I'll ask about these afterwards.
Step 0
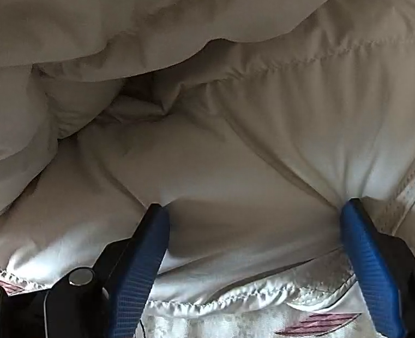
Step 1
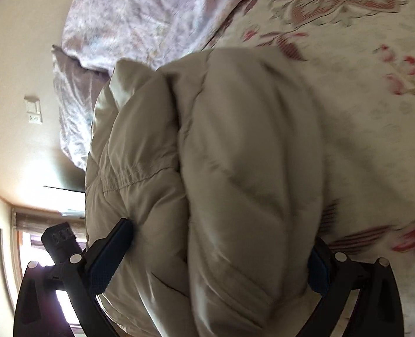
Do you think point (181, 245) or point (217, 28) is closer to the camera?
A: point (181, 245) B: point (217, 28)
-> A
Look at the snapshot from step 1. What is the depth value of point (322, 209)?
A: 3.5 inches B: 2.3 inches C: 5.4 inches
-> A
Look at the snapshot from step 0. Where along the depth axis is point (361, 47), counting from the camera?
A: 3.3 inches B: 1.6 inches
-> A
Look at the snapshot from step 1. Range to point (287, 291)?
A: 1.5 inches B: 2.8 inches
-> B
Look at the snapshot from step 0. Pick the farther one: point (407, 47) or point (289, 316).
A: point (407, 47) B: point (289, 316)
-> B
